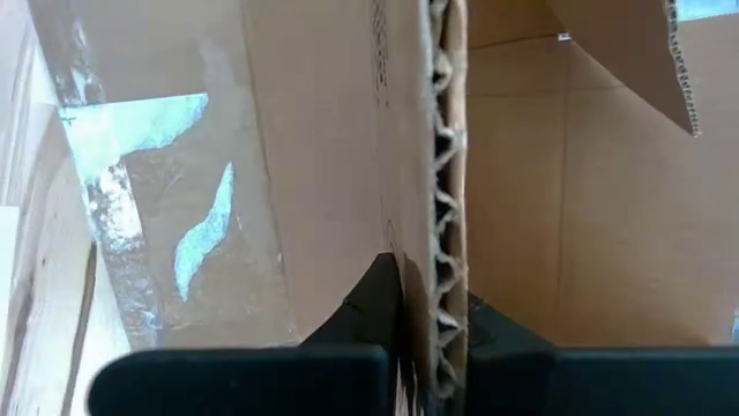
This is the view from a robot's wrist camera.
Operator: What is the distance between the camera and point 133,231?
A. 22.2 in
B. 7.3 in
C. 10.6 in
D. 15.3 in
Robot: C.
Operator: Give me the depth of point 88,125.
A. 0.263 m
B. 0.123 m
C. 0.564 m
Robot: A.
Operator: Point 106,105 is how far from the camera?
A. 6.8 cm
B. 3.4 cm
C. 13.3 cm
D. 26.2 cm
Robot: D.
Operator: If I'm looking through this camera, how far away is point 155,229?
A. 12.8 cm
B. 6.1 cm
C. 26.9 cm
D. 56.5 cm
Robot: C.
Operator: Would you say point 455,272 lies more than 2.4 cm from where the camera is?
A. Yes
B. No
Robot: A.
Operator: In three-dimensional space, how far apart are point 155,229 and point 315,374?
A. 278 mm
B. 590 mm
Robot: A.
